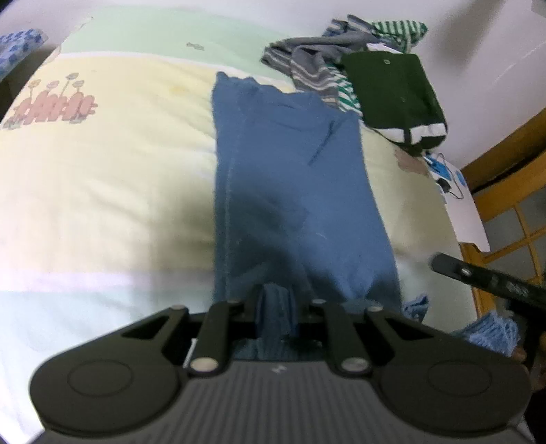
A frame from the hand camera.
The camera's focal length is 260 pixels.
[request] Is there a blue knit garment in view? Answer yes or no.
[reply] yes
